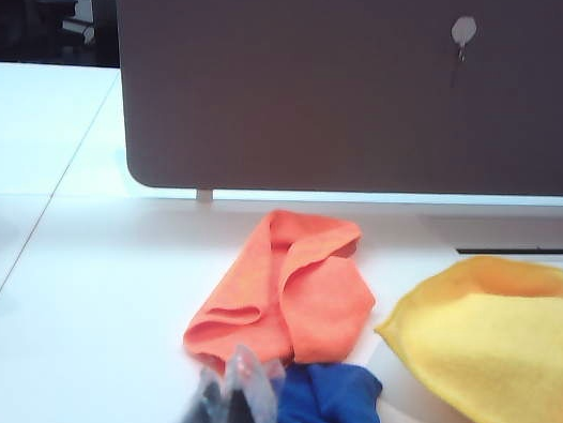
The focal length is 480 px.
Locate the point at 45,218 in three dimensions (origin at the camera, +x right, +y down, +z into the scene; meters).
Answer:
(-0.290, 0.009, 0.594)

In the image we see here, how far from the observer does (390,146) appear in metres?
0.67

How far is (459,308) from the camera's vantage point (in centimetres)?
44.2

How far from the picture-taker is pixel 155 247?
0.56 metres

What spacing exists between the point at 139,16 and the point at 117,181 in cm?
25.0

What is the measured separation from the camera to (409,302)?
0.42 m

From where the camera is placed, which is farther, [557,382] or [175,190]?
[175,190]

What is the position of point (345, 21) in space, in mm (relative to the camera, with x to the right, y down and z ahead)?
(75, -223, 574)

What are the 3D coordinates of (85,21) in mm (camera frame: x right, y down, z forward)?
(-1336, -1289, 3285)

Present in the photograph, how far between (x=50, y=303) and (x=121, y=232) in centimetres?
13.7

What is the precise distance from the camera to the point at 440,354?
383mm

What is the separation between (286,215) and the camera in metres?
0.59

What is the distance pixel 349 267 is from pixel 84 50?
131.29 inches

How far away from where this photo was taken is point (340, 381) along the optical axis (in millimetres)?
388

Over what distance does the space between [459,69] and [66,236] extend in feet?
1.73

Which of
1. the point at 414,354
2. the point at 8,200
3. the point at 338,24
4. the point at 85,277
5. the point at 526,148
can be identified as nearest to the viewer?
the point at 414,354

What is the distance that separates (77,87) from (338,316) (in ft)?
2.88

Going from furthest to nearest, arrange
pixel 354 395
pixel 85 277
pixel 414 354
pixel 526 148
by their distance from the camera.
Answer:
1. pixel 526 148
2. pixel 85 277
3. pixel 414 354
4. pixel 354 395

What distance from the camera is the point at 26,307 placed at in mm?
455

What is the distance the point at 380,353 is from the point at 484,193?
38.6 centimetres

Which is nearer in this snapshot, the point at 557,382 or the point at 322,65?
the point at 557,382

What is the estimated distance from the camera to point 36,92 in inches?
39.88
